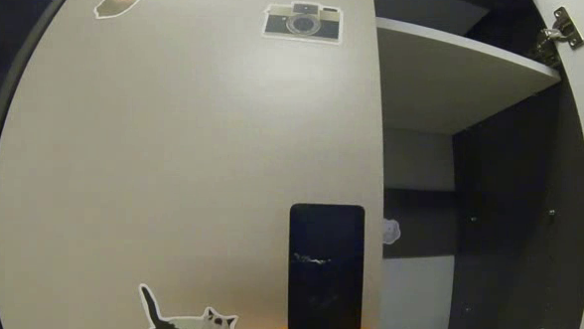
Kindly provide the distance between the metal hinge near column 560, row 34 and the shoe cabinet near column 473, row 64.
approximately 12.6 cm
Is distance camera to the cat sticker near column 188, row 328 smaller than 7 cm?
nope
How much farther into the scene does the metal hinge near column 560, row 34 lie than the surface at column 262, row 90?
approximately 4.9 cm
